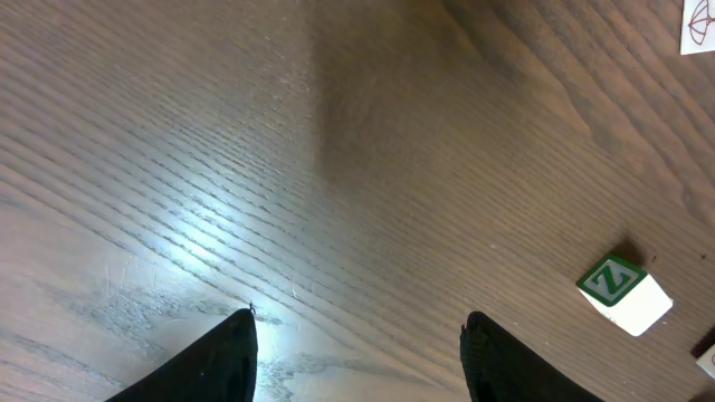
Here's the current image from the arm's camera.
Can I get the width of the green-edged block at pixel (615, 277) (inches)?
1.2 in
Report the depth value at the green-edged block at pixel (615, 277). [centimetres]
21.7 cm
